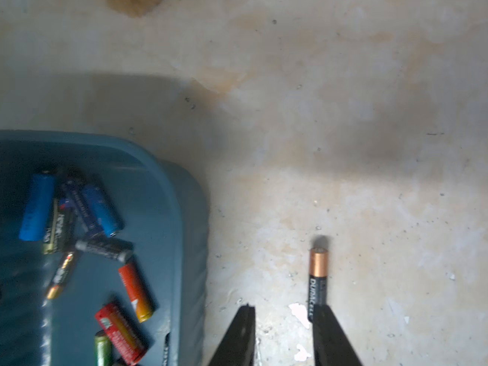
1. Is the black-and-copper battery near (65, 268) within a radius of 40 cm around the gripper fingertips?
Yes.
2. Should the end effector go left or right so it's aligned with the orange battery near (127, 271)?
Left.
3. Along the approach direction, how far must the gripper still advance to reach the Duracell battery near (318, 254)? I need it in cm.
7.5 cm.
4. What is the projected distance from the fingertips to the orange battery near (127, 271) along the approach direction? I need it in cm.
8.2 cm.
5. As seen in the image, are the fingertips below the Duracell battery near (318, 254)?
Yes.
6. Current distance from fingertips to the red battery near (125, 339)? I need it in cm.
16.6 cm.
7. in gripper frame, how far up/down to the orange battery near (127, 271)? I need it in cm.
Down by 6.0 cm.
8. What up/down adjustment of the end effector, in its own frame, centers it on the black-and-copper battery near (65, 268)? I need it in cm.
Down by 6.3 cm.
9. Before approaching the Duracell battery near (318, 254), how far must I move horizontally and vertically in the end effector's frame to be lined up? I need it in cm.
Right by 2.8 cm, then down by 3.6 cm.
